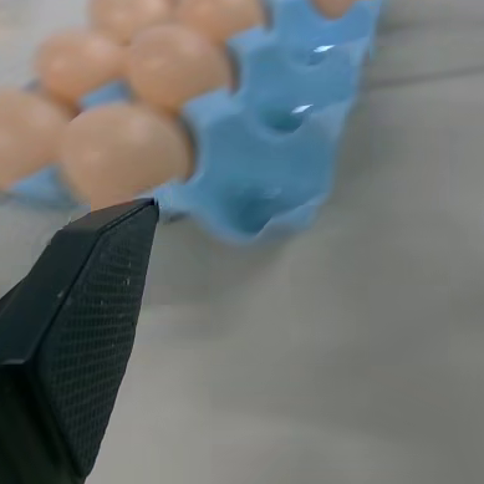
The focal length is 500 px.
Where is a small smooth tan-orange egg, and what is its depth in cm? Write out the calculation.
Position in the image: (122, 148)
Opposite edges: (61, 172), (181, 127)
Size in the image = √((181 − 61)² + (172 − 127)²) = 128 px
True size ≈ 4.3 cm
Distance = focal length × true size ÷ size in the image = 500 × 4.3 ÷ 128 = 16.8 cm
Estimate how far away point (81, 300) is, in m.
0.066
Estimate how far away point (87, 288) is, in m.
0.068
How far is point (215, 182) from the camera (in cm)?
17.1
